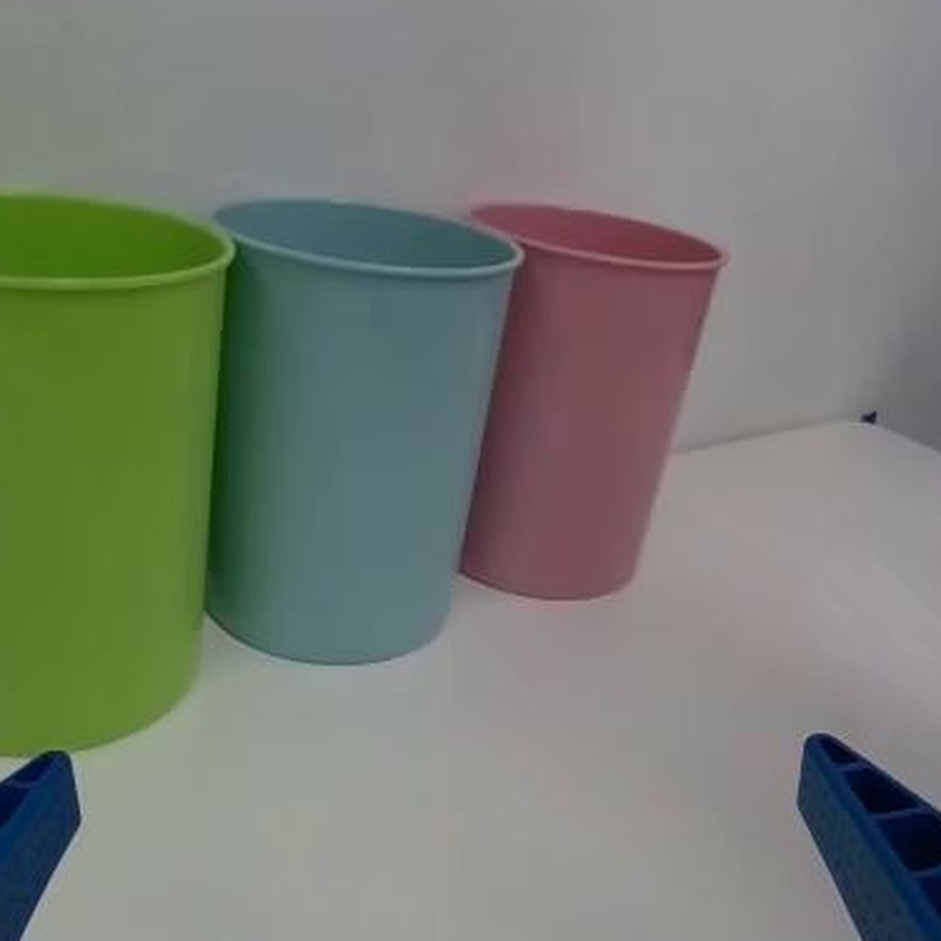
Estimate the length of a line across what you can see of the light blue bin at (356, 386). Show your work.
Actual span: about 26.8 cm
Opposite edges: (357, 663), (370, 205)
Apparent span = sqrt((370 - 357)^2 + (663 - 205)^2) = 458 px
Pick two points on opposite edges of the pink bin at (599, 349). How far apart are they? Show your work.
Actual span: about 26.0 cm
Opposite edges: (587, 595), (598, 213)
Apparent span = sqrt((598 - 587)^2 + (595 - 213)^2) = 382 px
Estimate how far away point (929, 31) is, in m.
0.871
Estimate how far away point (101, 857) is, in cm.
39.3
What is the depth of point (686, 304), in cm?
57.5
